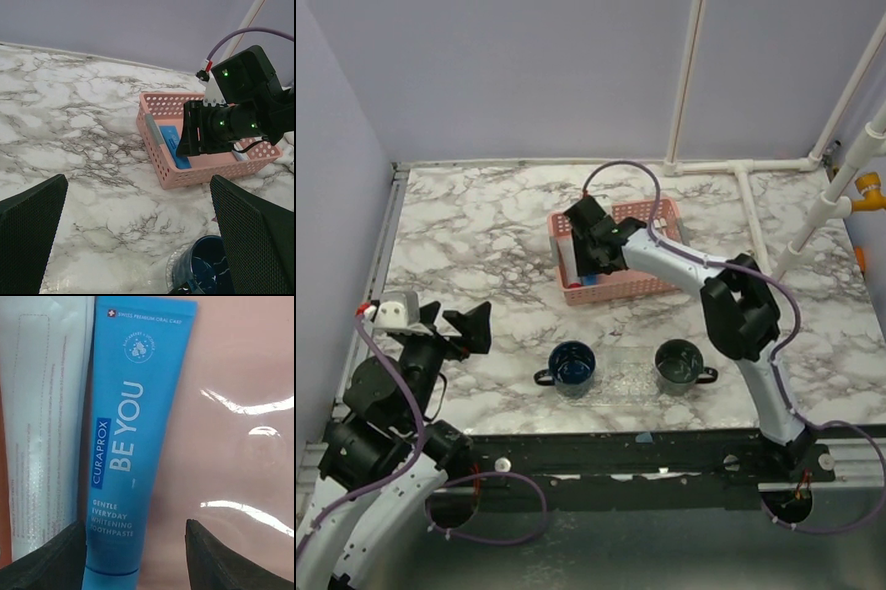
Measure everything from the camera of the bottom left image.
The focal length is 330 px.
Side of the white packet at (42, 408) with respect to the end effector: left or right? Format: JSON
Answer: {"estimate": "left"}
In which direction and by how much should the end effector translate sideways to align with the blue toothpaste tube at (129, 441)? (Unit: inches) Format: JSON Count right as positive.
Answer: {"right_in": -0.1}
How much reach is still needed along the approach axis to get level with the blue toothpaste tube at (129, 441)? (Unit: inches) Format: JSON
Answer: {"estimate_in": 1.1}
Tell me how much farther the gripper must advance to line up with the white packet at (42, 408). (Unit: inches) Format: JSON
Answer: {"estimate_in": 1.6}
